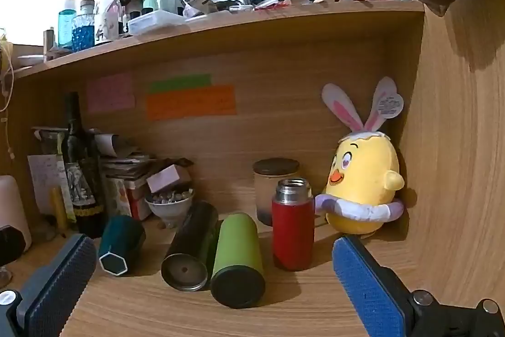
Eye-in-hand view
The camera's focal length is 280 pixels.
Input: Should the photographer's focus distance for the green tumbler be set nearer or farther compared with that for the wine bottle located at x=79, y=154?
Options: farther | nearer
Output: nearer
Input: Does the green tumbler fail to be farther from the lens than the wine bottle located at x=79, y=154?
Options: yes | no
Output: yes
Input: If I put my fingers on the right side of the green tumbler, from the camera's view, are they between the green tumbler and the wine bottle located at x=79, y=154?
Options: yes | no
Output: no
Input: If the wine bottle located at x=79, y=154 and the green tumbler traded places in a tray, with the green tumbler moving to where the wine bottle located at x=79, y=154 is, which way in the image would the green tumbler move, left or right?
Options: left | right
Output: left
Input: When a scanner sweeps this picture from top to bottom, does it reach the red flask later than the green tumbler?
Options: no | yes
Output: no
